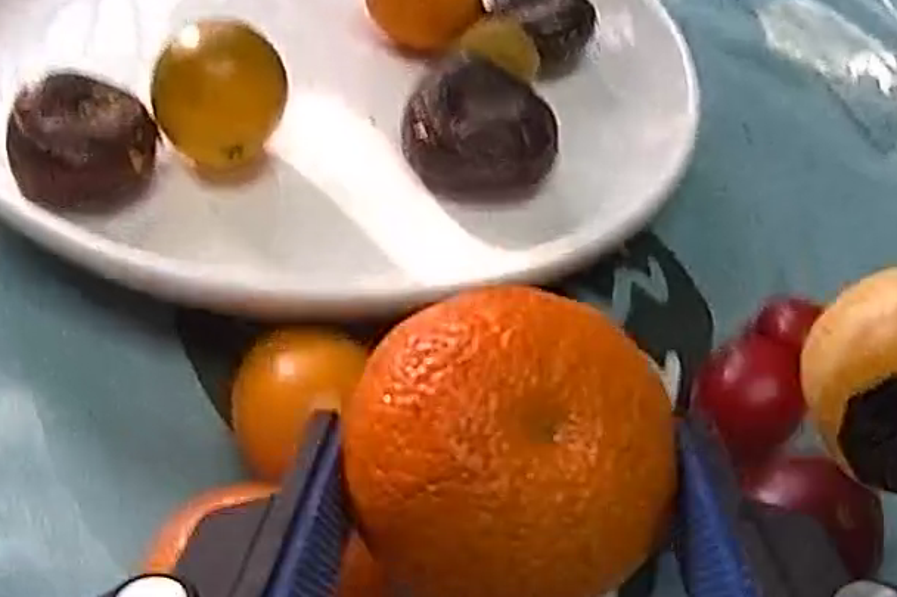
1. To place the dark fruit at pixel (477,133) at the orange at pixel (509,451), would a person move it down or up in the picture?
Down
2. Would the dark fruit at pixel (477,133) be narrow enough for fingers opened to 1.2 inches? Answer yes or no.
No
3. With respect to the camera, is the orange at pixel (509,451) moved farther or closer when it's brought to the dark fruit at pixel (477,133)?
Farther
